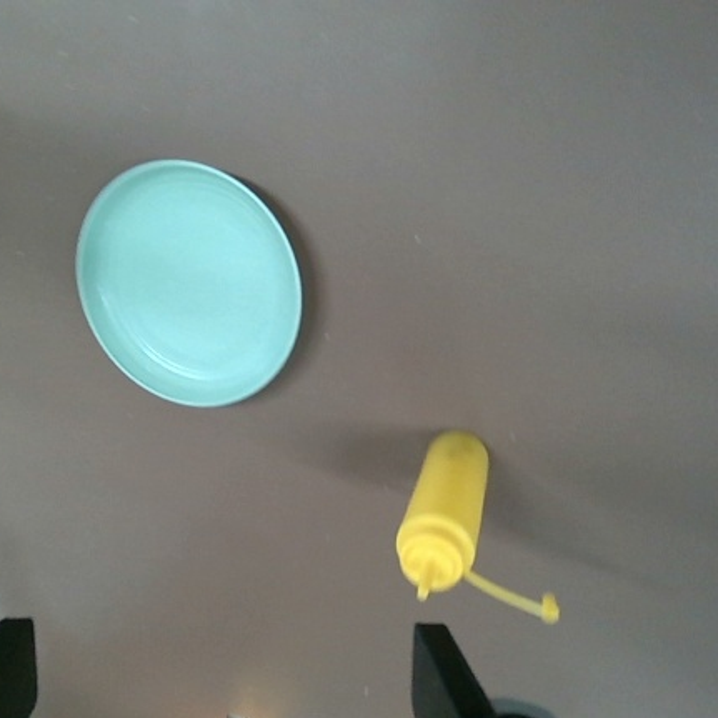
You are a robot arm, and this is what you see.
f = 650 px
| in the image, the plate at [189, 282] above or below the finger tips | above |
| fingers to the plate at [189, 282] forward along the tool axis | 38 cm |
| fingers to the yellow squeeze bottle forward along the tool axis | 20 cm |
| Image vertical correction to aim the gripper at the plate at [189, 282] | up |
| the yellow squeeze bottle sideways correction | 11 cm to the right |
